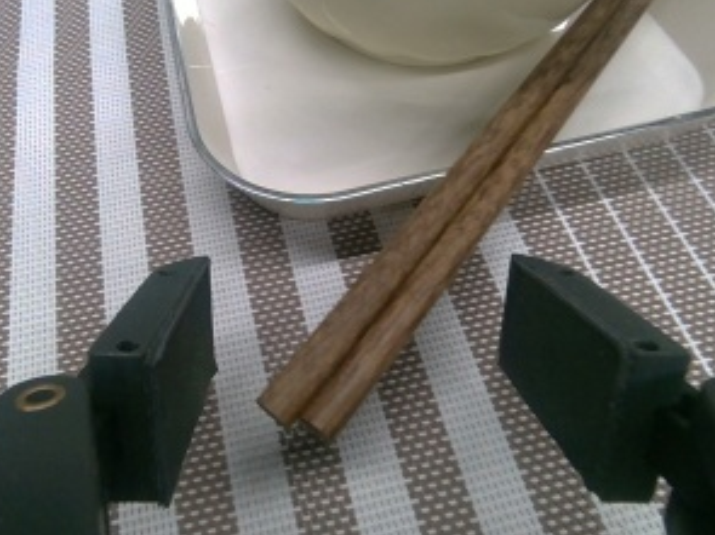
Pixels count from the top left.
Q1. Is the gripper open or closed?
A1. It is open.

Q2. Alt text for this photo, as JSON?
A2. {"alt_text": "Two brown wooden sticks resting across the rim of a white tray on a striped woven surface, between dark gripper jaws"}

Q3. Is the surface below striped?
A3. Yes, the surface has light and brown stripes.

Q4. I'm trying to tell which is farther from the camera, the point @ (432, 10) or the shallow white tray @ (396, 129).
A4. the shallow white tray

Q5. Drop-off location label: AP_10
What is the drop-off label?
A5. The drop-off label is AP_10.

